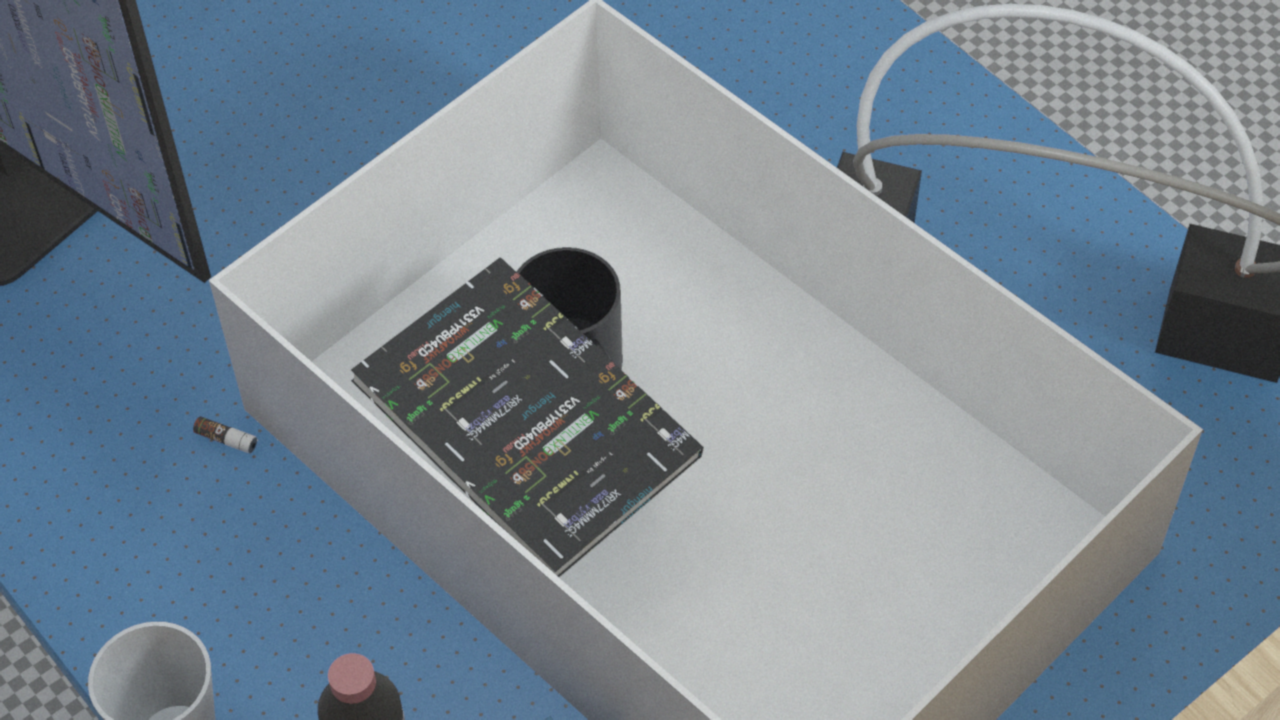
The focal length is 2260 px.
Question: How far away from the viewer does the battery located at (225, 434) sit, in feet? Roughly is fine.
Answer: 6

Question: how far the surface at (584, 411) from the battery located at (225, 434)
(Unit: feet) Roughly is fine.
Answer: 1

Question: I'd like the distance from the camera to the book located at (527, 416). (Unit: feet) Roughly is fine.
Answer: 5

Question: How far away from the viewer does the surface at (197, 238) sit, in feet? Roughly is fine.
Answer: 6

Question: Tell me how far into the scene the surface at (584, 411) sits, measured from the camera. (Unit: feet) Roughly is fine.
Answer: 5

Question: How far into the scene is the surface at (870, 89), counting from the camera, in feet? Roughly is fine.
Answer: 6

Question: Say the depth of the surface at (285, 703). (Unit: feet) Roughly is fine.
Answer: 5

